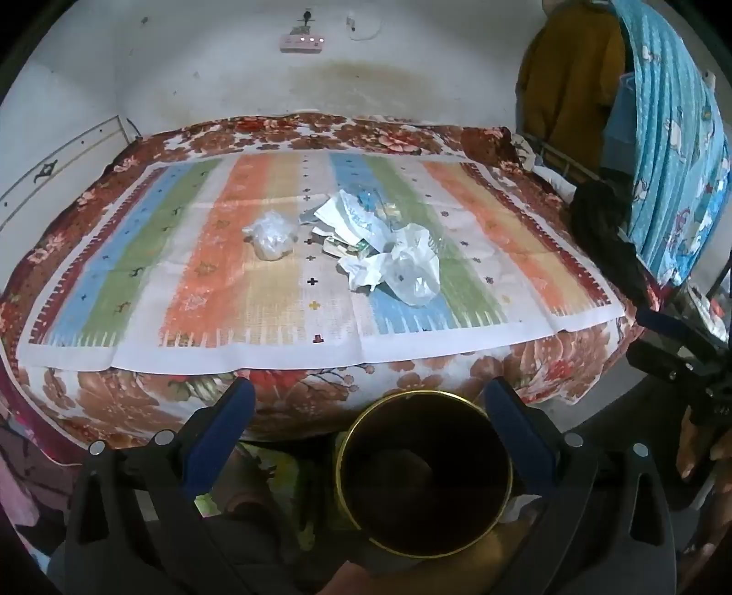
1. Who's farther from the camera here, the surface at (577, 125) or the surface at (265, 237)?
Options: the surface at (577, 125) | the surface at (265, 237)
the surface at (577, 125)
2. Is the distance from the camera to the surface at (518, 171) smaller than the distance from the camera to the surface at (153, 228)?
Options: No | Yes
No
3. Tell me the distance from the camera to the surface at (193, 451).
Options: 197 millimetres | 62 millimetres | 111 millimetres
62 millimetres
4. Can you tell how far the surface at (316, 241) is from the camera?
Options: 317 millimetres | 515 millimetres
515 millimetres
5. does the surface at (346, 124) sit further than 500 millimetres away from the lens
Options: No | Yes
Yes
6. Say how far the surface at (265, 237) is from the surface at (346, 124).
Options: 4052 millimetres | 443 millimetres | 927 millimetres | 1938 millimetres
927 millimetres
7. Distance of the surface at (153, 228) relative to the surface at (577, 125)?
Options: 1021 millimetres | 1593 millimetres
1593 millimetres
